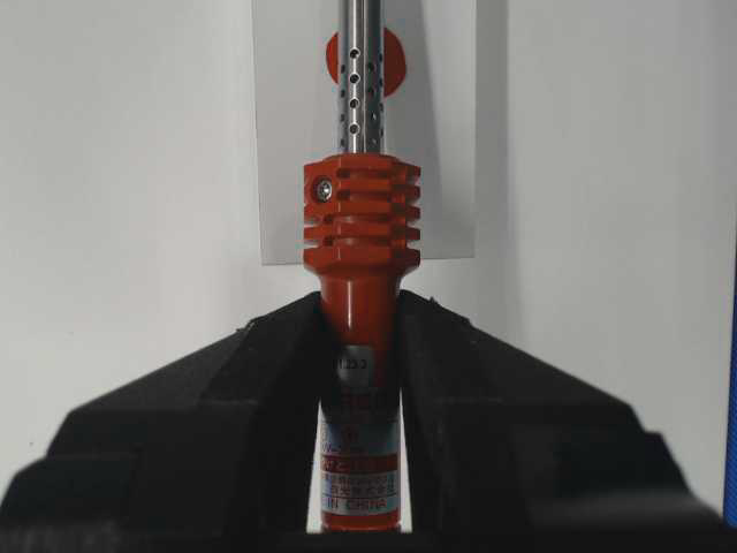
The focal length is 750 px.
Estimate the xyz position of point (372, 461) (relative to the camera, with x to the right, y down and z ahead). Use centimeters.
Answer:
(0.2, 3.4, 14.5)

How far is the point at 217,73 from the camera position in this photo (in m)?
0.19

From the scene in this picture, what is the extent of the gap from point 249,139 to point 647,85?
11.1 cm

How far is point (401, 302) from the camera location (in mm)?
151

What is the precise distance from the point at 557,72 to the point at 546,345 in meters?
0.08

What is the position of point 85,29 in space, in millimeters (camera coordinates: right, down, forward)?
(-70, -65, 188)

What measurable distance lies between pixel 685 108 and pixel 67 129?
16.8 centimetres

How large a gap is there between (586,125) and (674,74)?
0.095 feet

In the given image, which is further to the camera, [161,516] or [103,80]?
[103,80]

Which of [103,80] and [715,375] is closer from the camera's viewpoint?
[103,80]

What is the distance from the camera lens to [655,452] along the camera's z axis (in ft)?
0.24

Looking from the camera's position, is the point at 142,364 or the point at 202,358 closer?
the point at 202,358

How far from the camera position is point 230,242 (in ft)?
0.65

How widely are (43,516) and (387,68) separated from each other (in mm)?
142

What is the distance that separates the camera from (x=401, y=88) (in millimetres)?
185

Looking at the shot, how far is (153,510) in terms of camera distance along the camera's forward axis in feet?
0.22

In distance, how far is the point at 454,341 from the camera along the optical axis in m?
0.11

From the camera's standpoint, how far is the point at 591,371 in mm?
219

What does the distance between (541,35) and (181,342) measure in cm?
12.8

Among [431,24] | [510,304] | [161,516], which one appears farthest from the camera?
[510,304]

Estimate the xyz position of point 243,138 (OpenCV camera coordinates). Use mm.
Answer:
(-31, -39, 196)

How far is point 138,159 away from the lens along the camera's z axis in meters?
0.19

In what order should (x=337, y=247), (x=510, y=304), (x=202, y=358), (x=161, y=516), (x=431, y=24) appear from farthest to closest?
1. (x=510, y=304)
2. (x=431, y=24)
3. (x=337, y=247)
4. (x=202, y=358)
5. (x=161, y=516)
